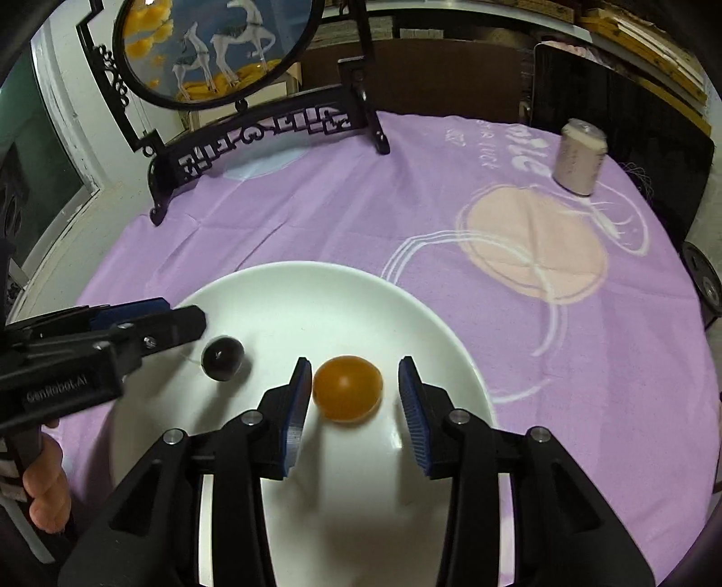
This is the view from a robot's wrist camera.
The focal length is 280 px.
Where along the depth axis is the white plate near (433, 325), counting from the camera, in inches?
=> The z-distance from the camera to the white plate near (433, 325) is 5.9 in.
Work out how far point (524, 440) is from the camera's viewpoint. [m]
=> The depth of point (524, 440) is 0.064 m.
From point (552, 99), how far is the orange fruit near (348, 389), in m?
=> As the crow flies, point (552, 99) to the orange fruit near (348, 389) is 1.046 m.
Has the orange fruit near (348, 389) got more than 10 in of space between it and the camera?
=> No
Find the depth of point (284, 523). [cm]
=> The distance from the camera to point (284, 523) is 11.8 cm.
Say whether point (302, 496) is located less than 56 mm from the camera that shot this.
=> No
